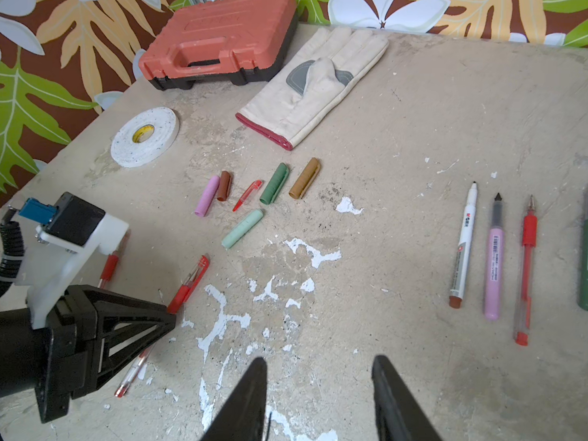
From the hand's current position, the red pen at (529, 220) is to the right.
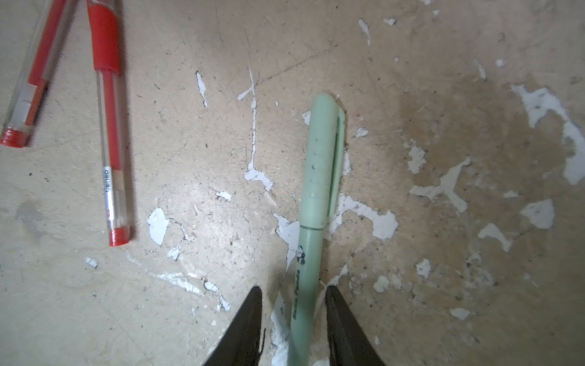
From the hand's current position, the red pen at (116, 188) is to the left.
